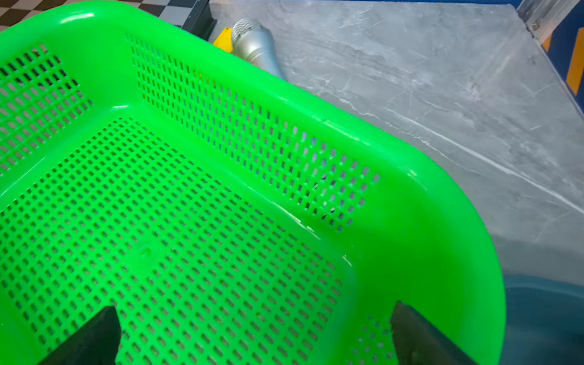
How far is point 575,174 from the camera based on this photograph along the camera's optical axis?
28.9 cm

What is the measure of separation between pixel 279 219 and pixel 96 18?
237 millimetres

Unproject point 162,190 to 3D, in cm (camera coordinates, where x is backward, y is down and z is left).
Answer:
(-24.6, 0.6, 12.2)

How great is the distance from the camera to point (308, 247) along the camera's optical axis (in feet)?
0.777

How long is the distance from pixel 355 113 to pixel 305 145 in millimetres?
136

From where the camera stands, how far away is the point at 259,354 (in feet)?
0.649

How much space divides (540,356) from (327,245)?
144 millimetres

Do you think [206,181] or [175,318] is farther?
[206,181]

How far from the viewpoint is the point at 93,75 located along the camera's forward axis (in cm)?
25.7

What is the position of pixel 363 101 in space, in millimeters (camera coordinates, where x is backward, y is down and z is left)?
(-319, -86, -77)

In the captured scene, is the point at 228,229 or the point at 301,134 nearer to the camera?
the point at 301,134

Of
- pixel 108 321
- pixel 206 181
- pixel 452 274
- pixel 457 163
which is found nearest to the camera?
pixel 108 321

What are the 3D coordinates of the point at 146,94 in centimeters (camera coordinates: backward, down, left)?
(-27.0, -8.7, 15.4)

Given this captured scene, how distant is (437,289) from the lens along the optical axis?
0.521 ft

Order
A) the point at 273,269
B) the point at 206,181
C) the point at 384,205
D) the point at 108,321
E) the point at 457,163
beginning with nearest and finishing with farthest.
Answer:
the point at 108,321, the point at 384,205, the point at 273,269, the point at 206,181, the point at 457,163

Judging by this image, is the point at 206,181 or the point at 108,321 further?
the point at 206,181

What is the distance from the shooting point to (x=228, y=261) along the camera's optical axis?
8.77 inches

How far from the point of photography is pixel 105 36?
0.767 ft

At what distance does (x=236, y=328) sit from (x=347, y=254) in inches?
3.91

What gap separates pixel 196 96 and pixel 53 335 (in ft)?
0.656

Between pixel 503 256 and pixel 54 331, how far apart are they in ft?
1.132

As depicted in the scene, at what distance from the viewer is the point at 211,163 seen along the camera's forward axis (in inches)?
10.41

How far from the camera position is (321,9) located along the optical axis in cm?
40.4
